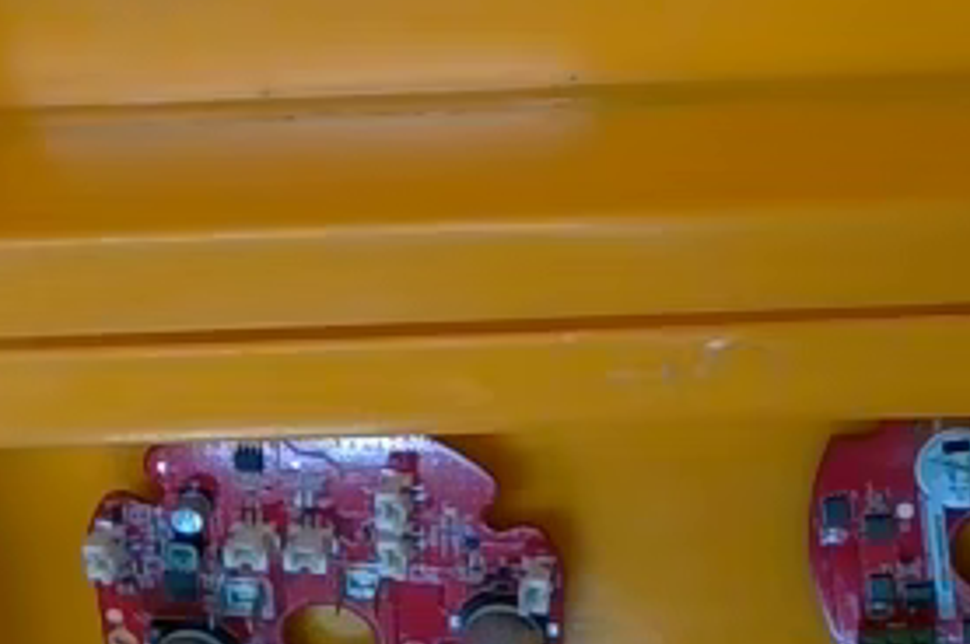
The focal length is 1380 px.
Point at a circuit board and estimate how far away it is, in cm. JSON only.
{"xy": [323, 603], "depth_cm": 26.7}
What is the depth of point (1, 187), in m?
0.21
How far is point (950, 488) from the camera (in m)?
0.25
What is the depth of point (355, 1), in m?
0.24
